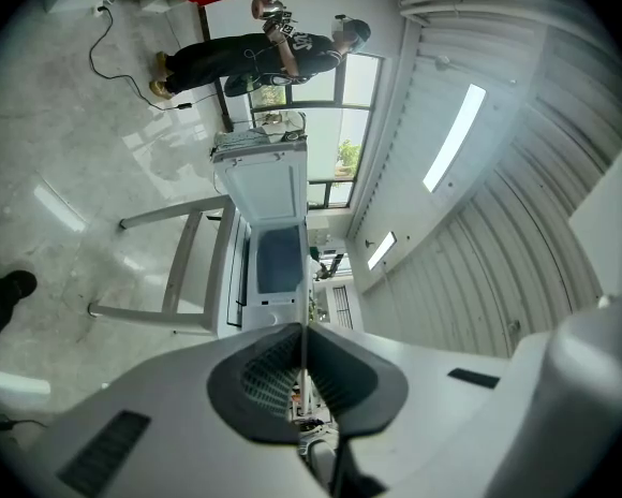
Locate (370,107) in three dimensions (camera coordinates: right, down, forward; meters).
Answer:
(1.045, -2.382, 2.133)

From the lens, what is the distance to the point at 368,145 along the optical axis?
2595 mm

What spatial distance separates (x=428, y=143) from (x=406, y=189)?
0.750 meters

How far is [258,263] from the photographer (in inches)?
22.24

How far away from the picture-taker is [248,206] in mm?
499

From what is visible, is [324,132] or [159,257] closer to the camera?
[159,257]

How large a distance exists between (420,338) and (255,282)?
2.674m

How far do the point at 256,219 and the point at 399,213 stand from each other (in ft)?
8.464

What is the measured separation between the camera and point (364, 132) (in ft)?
8.177

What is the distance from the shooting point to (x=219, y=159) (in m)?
0.302

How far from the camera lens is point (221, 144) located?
5.269ft

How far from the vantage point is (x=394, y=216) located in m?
2.630

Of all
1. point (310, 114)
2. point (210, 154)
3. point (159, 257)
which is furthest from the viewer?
point (310, 114)

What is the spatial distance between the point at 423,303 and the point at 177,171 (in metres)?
3.234

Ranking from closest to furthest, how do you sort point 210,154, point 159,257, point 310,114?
point 159,257
point 210,154
point 310,114

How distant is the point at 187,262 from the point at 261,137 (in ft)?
5.774

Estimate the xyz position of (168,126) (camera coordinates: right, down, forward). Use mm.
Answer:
(-1123, -987, 816)

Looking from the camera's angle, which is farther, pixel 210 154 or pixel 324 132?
pixel 324 132

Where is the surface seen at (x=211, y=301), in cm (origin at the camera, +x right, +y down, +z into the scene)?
(-25.7, 13.8, 36.9)

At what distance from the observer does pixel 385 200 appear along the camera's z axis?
2829 millimetres

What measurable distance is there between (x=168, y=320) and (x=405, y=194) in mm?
2879

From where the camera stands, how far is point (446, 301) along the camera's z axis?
1623 millimetres

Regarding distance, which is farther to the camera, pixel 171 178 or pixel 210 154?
pixel 210 154
